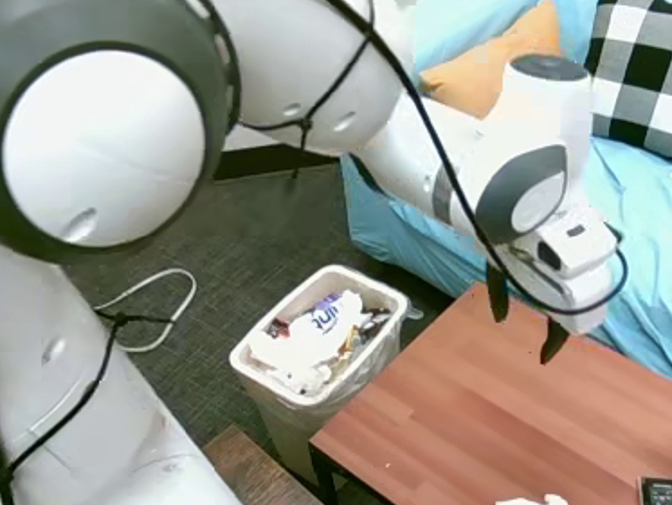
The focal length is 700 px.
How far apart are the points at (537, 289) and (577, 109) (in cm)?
20.6
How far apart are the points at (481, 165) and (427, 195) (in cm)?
6.0
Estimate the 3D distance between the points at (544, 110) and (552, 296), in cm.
20.8
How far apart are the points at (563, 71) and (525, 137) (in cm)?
6.8
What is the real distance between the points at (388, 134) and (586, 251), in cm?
21.5
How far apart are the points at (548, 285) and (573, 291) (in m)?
0.050
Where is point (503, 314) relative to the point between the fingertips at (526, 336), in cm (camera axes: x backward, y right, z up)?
-1.8, -2.6, 2.6
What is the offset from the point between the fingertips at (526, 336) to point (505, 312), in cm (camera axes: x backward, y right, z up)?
-1.8, -2.4, 2.9
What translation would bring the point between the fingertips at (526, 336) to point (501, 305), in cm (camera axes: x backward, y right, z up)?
-0.5, -3.0, 3.7
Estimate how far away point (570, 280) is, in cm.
66.9
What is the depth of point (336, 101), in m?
0.371
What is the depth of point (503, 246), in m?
0.765
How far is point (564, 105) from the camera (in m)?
0.585
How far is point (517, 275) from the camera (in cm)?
76.3
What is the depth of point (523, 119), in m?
0.574
